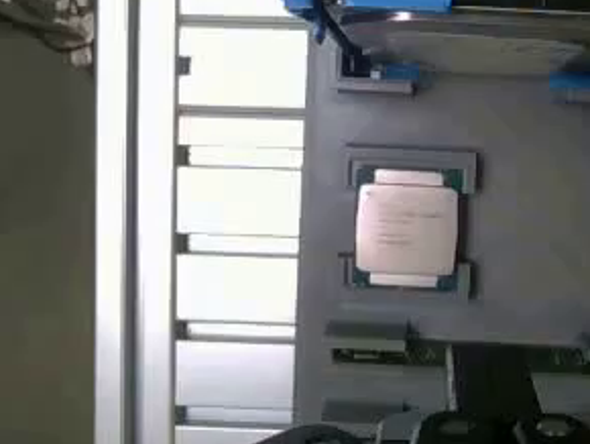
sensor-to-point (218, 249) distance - 37.5 centimetres
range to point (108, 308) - 38.2 centimetres
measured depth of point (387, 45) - 25.1 centimetres
